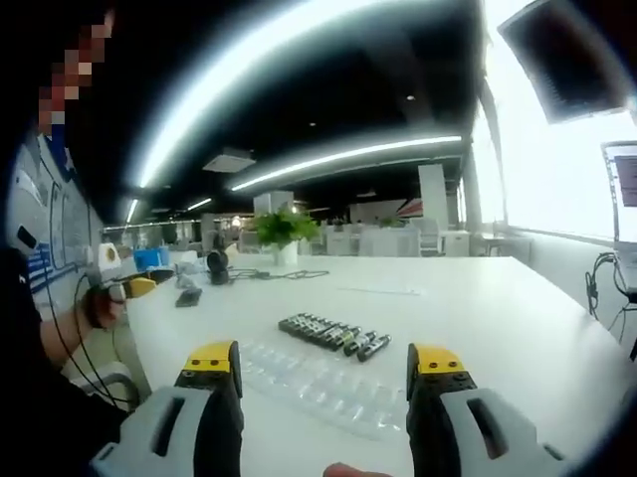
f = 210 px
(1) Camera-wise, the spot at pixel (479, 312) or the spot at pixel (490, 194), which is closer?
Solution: It looks like the spot at pixel (479, 312) is nearer.
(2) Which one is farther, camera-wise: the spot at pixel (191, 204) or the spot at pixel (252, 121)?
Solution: My answer is the spot at pixel (191, 204).
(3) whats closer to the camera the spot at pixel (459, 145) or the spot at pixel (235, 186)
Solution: The spot at pixel (459, 145), it seems.
